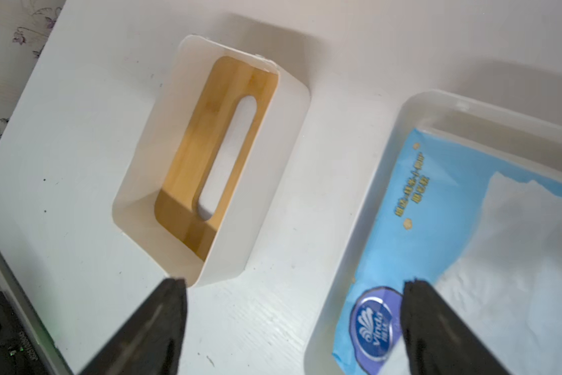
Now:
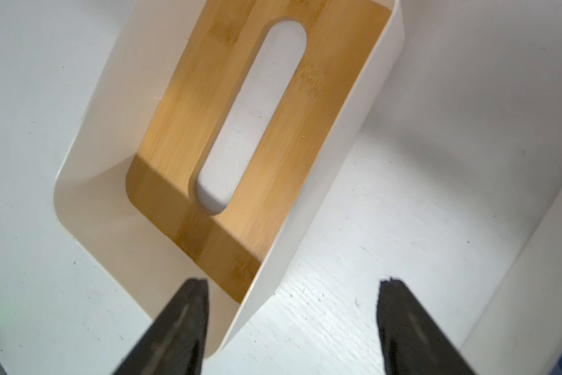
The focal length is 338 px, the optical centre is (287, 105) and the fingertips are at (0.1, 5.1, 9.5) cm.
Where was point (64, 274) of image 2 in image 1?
[113, 282]
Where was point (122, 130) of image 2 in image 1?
[152, 170]
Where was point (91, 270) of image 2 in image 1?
[131, 276]
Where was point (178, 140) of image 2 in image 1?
[186, 174]
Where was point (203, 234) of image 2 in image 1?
[200, 234]
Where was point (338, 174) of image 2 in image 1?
[278, 185]
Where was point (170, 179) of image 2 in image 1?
[181, 201]
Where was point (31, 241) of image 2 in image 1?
[92, 262]
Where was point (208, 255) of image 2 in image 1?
[203, 247]
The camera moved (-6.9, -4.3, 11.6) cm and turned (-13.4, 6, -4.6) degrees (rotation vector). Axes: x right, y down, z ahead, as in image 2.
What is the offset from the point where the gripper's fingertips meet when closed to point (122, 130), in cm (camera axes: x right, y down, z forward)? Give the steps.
Same point in image 1: (152, 170)
Lens distortion: small, but non-square pixels can throw off triangulation
Depth by eye: about 20.3 cm
Right of the camera = (x - centre x) * depth / focal length = (122 - 287) * 20.3 / 338 = -9.9 cm
Down from the camera = (y - centre y) * depth / focal length = (130 - 105) * 20.3 / 338 = 1.5 cm
Offset = (right, down, depth) - fingertips = (-9.9, 1.5, 20.3) - (0.1, 5.1, 9.5) = (-10.0, -3.6, 10.8) cm
Between the fingers? no
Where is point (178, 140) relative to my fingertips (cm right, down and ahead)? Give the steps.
Same point in image 1: (186, 174)
Lens distortion: small, but non-square pixels can throw off triangulation
Depth by eye: about 21.3 cm
Right of the camera = (x - centre x) * depth / focal length = (178 - 287) * 21.3 / 338 = -6.9 cm
Down from the camera = (y - centre y) * depth / focal length = (140 - 105) * 21.3 / 338 = 2.2 cm
Offset = (right, down, depth) - fingertips = (-6.9, 2.2, 21.3) - (0.1, 5.1, 9.5) = (-7.0, -2.9, 11.8) cm
Between the fingers? no
